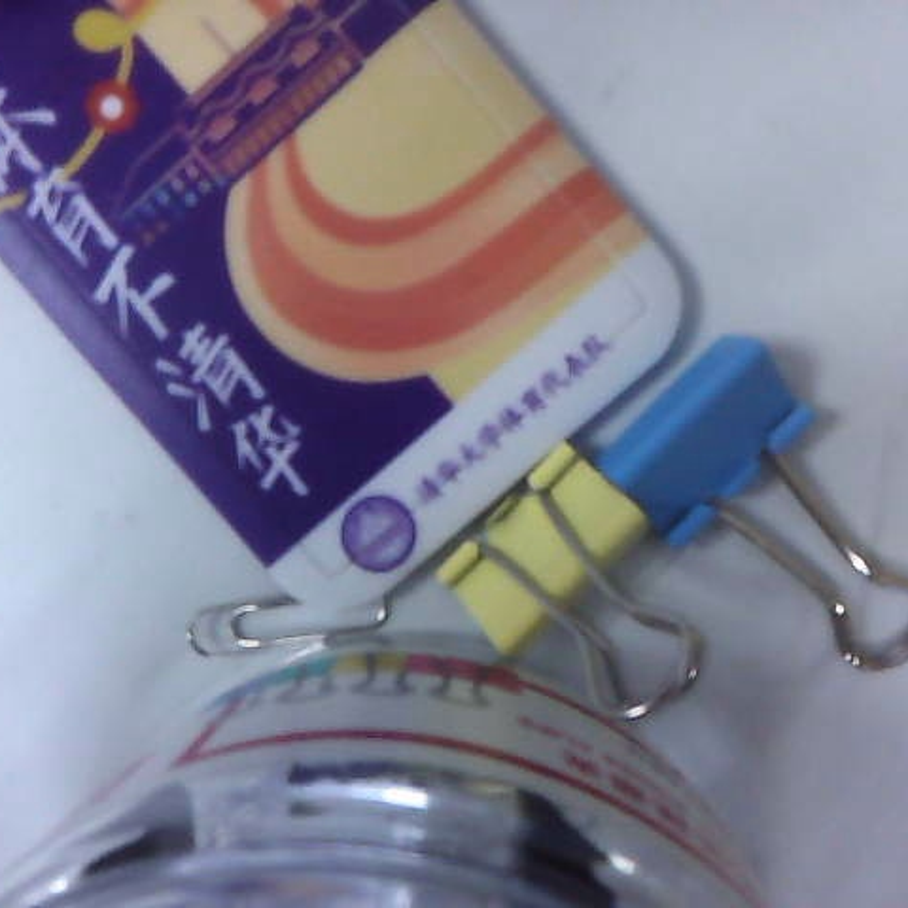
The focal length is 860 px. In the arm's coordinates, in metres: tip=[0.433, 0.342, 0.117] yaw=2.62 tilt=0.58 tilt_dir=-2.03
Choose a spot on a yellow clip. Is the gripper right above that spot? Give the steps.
Yellow clip: at (610, 524)
Going straight down, the gripper lands at: (358, 786)
Gap right in the image ≈ 0.031 m
Gap up in the image ≈ 0.029 m
Image right, in the arm's axes = (cos(yaw), sin(yaw)) = (cos(2.62), sin(2.62)) = (-0.867, 0.498)
Image up, in the arm's axes = (-sin(yaw), cos(yaw)) = (-0.498, -0.867)
Move = gap right × image right + gap up × image up = 0.031 × (-0.867, 0.498) + 0.029 × (-0.498, -0.867) = (-0.041, -0.010) m
Goal = tip + move = (0.433, 0.342) + (-0.041, -0.010) = (0.392, 0.332) m
Length of the move = √((-0.041)² + (-0.010)²) = 0.042 m
Lined up (within 0.02 m)? 0.042 ≥ 0.02, so no
